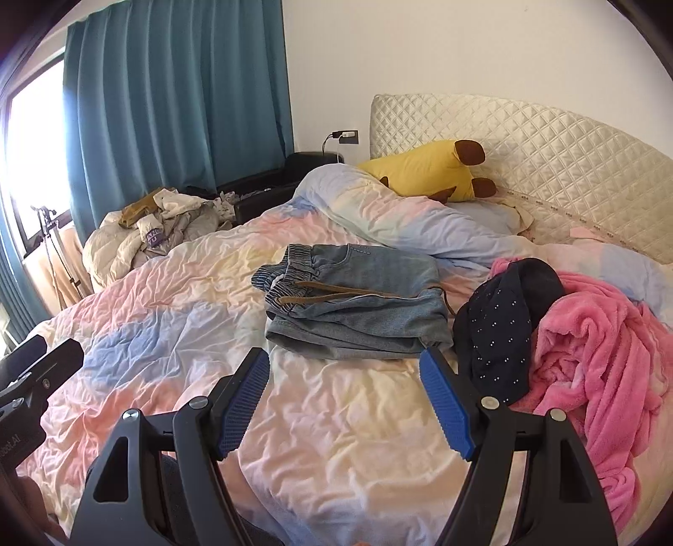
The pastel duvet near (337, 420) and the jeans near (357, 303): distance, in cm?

18.4

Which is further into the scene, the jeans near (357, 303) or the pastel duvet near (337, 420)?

jeans

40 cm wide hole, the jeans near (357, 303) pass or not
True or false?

true

